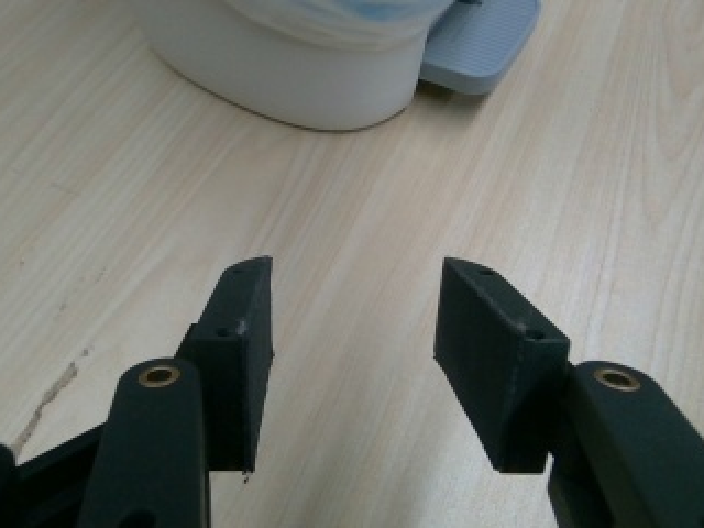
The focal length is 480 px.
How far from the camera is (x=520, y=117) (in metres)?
0.25

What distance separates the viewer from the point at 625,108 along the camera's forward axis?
0.25 meters

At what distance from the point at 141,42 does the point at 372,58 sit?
0.16 m

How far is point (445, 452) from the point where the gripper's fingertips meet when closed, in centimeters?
9.1

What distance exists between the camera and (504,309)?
8.4 cm

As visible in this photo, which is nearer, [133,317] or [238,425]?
[238,425]

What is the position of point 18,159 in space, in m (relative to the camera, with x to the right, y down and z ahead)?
(-0.175, -0.055, 0.236)

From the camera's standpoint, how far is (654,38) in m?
0.27

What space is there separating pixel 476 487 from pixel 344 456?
0.05m

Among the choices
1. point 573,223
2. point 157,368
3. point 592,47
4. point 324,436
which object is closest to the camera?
point 157,368

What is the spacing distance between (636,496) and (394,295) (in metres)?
0.15

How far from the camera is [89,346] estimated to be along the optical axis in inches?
7.51

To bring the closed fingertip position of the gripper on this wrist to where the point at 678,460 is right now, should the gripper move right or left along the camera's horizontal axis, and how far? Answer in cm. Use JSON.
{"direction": "right", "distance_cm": 3.6}

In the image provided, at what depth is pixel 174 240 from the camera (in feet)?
0.70

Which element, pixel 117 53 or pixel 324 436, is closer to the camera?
pixel 324 436

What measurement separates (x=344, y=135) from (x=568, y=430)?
193mm

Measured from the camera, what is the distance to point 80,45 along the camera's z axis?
276mm

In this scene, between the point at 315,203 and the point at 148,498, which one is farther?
the point at 315,203

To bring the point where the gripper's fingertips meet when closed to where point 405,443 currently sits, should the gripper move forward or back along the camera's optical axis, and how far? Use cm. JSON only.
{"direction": "forward", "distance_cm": 6.1}

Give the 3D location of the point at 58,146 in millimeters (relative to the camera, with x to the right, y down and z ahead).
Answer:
(-156, -62, 240)

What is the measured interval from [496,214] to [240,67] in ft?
0.44

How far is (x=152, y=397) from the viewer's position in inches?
2.52

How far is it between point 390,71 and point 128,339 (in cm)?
16.0

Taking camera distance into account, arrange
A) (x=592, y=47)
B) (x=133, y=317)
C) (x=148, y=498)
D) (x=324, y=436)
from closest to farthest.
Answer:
(x=148, y=498) < (x=324, y=436) < (x=133, y=317) < (x=592, y=47)

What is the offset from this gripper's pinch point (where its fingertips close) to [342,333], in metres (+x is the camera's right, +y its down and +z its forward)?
(-0.005, 0.021, 0.080)

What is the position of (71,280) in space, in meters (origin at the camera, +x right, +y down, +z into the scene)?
(-0.126, 0.007, 0.205)

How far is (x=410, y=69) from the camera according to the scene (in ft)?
0.71
